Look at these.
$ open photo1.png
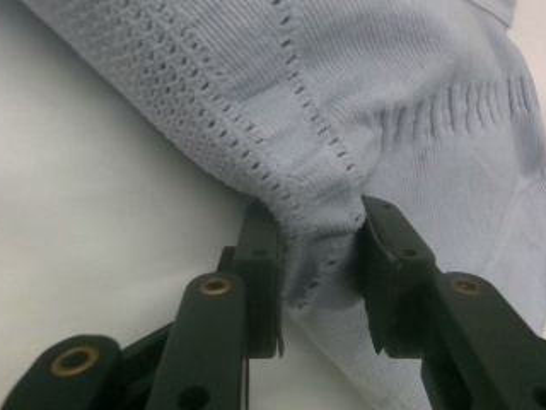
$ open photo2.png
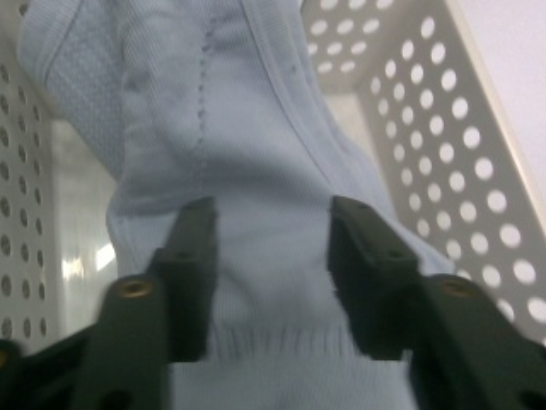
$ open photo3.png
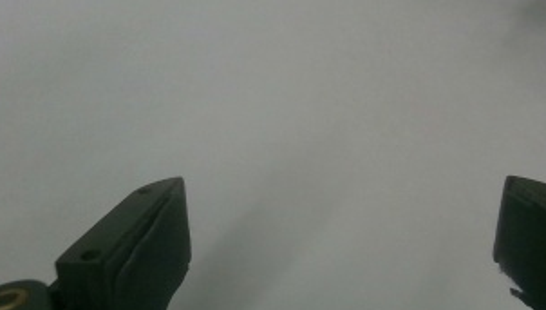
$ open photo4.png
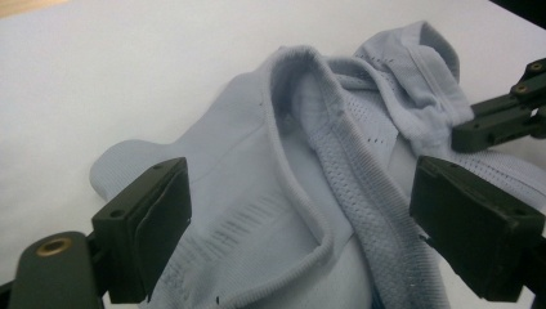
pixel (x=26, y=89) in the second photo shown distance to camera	166 millimeters
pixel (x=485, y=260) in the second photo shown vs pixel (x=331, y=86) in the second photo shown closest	pixel (x=485, y=260) in the second photo shown
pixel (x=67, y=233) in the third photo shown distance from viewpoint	135 millimeters
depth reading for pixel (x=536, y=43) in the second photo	309 millimeters
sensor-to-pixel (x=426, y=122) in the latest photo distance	183 millimeters
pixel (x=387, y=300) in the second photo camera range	75 millimeters
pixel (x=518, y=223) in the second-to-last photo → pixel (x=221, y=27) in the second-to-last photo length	157 millimeters
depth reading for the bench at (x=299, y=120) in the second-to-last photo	179 millimeters
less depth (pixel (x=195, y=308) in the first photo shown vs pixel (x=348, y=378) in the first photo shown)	pixel (x=195, y=308) in the first photo shown
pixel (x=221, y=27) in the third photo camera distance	195 millimeters
